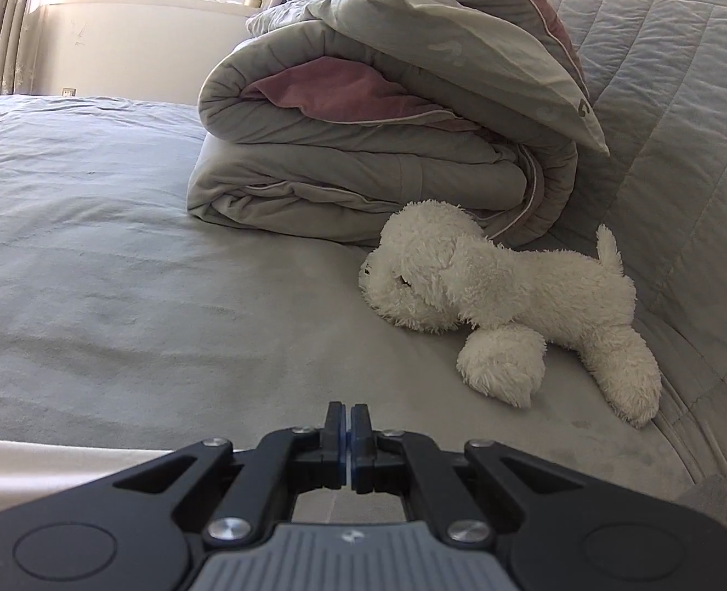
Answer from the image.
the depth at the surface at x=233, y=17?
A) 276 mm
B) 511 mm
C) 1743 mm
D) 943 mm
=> C
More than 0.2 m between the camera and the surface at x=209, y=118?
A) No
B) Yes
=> B
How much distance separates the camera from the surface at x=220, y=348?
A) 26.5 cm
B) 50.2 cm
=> A
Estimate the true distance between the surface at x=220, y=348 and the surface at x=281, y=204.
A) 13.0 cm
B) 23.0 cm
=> B
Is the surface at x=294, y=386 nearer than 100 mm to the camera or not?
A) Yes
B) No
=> B
